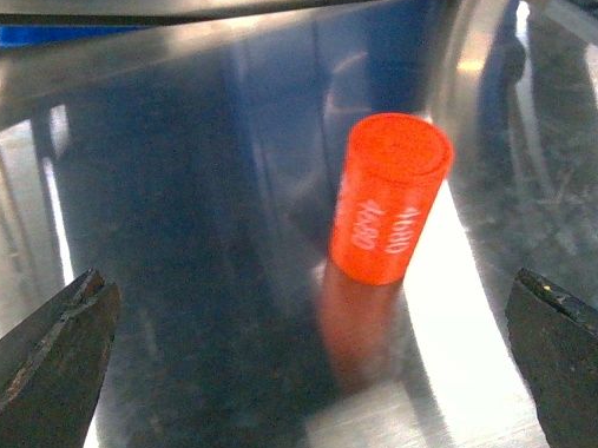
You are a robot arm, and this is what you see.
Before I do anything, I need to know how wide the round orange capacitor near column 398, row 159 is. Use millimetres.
I'd estimate 42 mm.
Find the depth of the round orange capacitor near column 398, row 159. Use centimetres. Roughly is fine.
About 21 cm.
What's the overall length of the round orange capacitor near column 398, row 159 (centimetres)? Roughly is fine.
It comes to about 9 cm.
